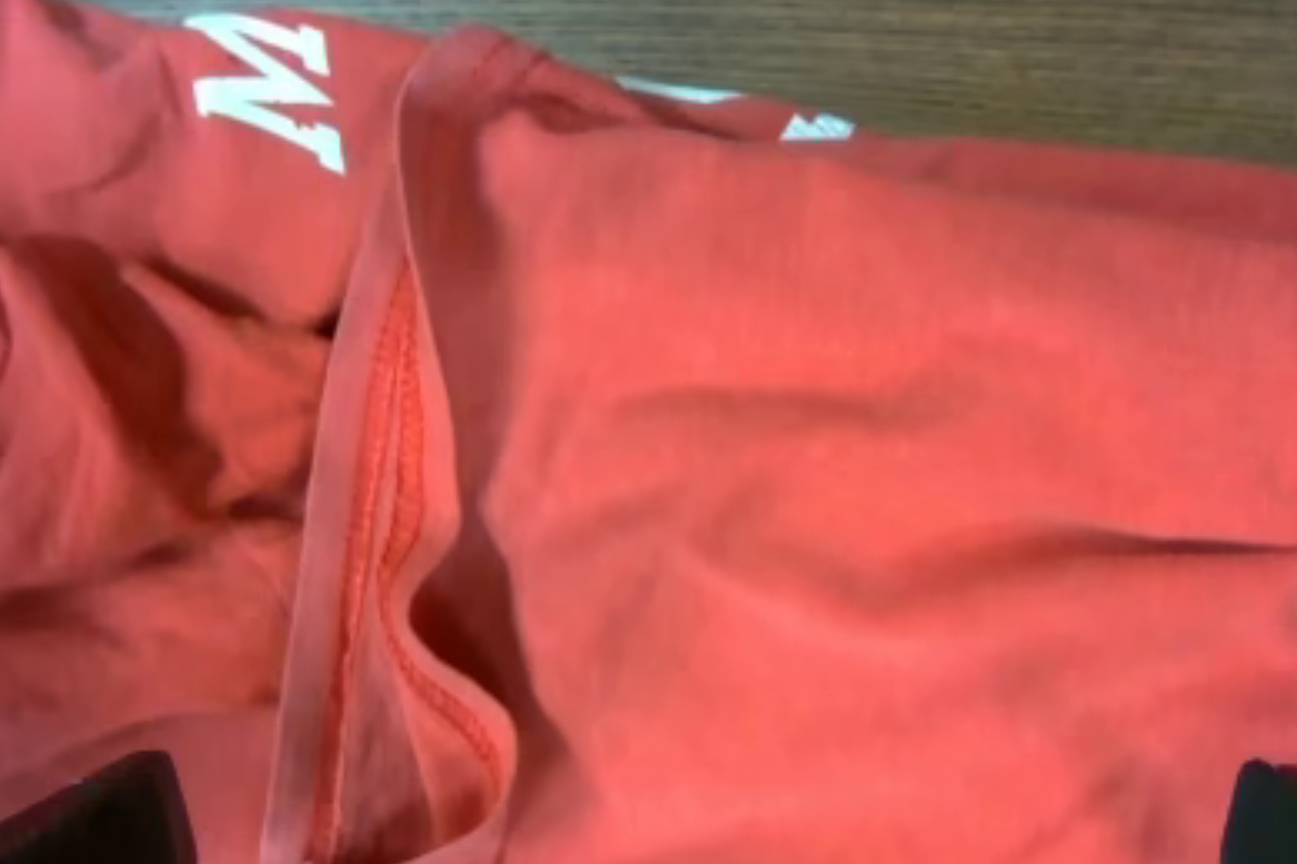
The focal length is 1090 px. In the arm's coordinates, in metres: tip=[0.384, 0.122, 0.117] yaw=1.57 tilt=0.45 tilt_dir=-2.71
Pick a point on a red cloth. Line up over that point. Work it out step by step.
Red cloth: pixel (715, 522)
Spot straight below the gripper: (847, 587)
Error right in the picture ≈ -0.025 m
Error up in the picture ≈ 0.011 m
Picture right, in the arm's axes = (cos(yaw), sin(yaw)) = (cos(1.57), sin(1.57)) = (0.001, 1.000)
Picture up, in the arm's axes = (-sin(yaw), cos(yaw)) = (-1.000, 0.001)
Move = error right × picture right + error up × picture up = -0.025 × (0.001, 1.000) + 0.011 × (-1.000, 0.001) = (-0.011, -0.025) m
Target = tip + move = (0.384, 0.122) + (-0.011, -0.025) = (0.373, 0.097) m
Length of the move = √((-0.011)² + (-0.025)²) = 0.027 m
Lined up before moving (within 0.02 m)? 0.027 ≥ 0.02, so no
